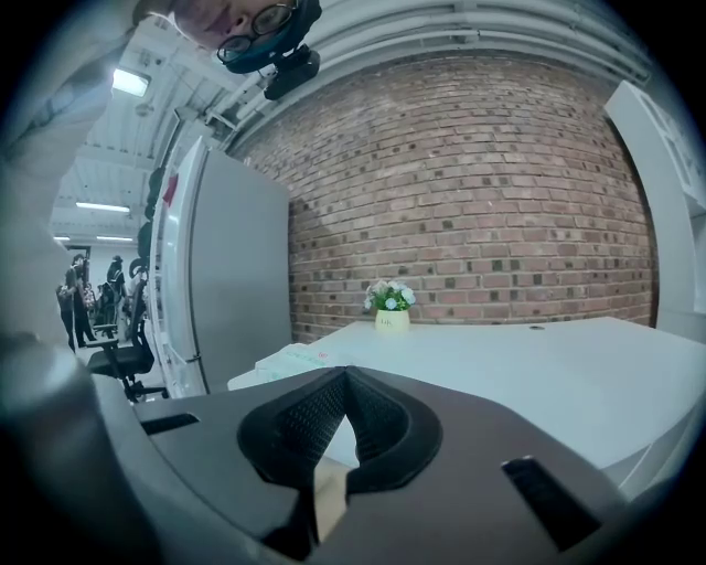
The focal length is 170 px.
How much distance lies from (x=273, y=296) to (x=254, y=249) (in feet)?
0.758

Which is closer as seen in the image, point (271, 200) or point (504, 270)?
point (504, 270)

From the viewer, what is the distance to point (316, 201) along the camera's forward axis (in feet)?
2.731

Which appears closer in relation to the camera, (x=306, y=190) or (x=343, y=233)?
(x=343, y=233)

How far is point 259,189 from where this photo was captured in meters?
0.653

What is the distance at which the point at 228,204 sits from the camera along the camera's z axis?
52.7 cm

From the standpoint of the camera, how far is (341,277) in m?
0.786

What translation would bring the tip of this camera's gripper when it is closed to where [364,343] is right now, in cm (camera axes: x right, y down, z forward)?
(4.1, 12.4, 36.7)

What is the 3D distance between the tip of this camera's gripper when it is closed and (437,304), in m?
0.609

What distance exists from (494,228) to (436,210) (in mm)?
241

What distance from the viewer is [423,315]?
2.085ft

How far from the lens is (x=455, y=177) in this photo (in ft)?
1.806

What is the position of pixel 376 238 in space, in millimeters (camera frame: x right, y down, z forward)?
(104, -196, 706)

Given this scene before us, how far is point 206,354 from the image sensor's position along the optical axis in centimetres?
44.8

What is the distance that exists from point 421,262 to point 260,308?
0.712 meters

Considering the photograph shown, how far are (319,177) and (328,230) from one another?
32.6cm

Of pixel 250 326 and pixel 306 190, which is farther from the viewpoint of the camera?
pixel 306 190

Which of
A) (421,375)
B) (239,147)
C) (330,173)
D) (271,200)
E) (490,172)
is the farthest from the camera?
(239,147)

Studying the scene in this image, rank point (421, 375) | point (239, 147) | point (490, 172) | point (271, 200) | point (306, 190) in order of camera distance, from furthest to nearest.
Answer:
point (239, 147)
point (306, 190)
point (271, 200)
point (490, 172)
point (421, 375)

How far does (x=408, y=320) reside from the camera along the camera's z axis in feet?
1.871

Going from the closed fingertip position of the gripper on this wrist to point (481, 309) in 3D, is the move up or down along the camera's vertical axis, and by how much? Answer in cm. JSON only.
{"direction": "down", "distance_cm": 4.5}

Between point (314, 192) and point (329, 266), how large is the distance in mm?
425

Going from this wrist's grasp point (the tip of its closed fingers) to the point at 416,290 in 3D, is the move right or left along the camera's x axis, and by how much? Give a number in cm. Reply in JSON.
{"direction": "right", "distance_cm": 26.2}

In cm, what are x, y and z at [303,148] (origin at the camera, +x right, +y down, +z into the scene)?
(-30.9, -85.5, 85.9)

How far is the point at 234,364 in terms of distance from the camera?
542 mm

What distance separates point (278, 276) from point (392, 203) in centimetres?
62.8

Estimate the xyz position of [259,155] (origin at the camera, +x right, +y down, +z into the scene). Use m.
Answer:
(-0.761, -1.055, 1.056)
